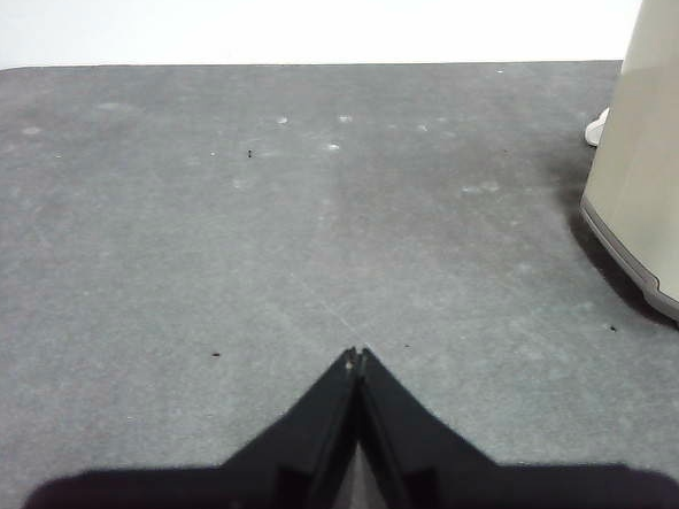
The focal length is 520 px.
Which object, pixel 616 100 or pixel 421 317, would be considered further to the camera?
pixel 616 100

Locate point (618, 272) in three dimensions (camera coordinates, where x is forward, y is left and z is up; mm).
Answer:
(331, -179, -12)

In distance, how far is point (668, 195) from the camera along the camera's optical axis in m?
0.265

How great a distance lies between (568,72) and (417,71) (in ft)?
0.647

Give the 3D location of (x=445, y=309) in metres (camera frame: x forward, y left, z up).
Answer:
(0.302, -0.062, -0.032)

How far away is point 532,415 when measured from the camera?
241mm

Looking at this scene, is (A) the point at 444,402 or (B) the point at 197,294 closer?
(A) the point at 444,402

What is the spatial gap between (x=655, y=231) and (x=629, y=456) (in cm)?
12.1

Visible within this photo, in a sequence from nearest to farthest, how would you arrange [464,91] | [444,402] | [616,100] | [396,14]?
[444,402]
[616,100]
[464,91]
[396,14]

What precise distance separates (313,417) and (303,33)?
674 mm

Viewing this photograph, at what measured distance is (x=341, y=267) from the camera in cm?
33.4

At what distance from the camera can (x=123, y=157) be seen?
46.2 cm

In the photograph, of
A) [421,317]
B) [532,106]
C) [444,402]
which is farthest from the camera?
[532,106]

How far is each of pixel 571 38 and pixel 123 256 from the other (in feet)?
2.182

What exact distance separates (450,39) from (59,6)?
0.492m

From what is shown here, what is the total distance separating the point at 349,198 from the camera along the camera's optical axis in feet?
1.337

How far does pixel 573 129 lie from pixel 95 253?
451mm

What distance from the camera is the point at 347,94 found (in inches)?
23.69

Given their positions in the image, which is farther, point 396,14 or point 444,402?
point 396,14

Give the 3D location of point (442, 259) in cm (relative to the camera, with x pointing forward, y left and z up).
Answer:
(34.2, -6.8, -0.3)

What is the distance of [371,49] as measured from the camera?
0.704 meters

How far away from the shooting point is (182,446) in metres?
0.229

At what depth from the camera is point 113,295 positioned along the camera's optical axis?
311mm
